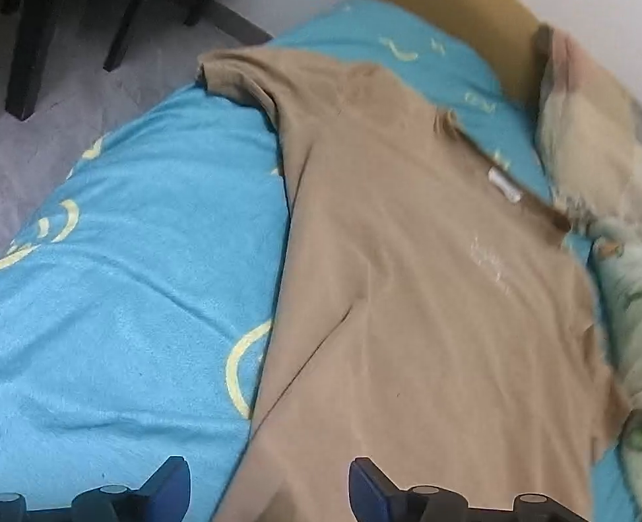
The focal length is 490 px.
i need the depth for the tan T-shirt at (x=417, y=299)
~39.2 cm
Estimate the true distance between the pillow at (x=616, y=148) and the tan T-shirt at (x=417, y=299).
~76.6 cm
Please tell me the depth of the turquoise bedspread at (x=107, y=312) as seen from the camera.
~24.7 cm
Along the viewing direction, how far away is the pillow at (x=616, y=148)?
~86.6 cm
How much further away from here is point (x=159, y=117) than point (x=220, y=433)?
~14.2 cm
